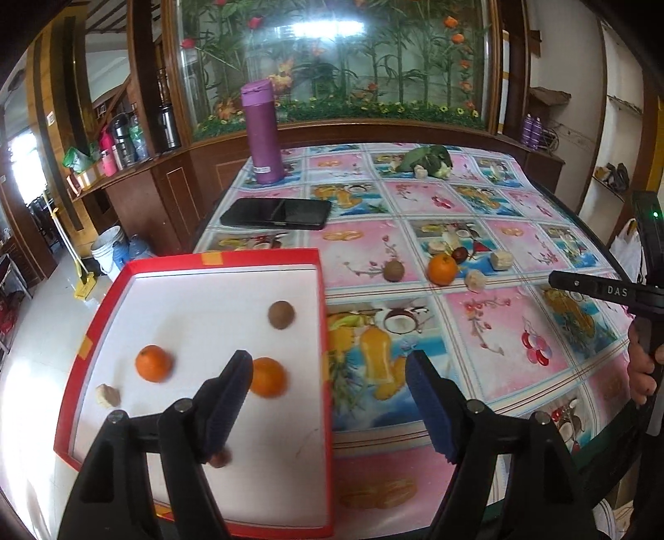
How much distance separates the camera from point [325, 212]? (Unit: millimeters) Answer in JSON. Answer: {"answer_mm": 374}
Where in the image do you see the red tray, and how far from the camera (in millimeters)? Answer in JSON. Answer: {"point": [324, 332], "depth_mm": 201}
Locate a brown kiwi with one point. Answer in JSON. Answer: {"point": [281, 315]}
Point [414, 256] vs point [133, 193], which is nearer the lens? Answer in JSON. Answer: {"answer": "point [414, 256]"}
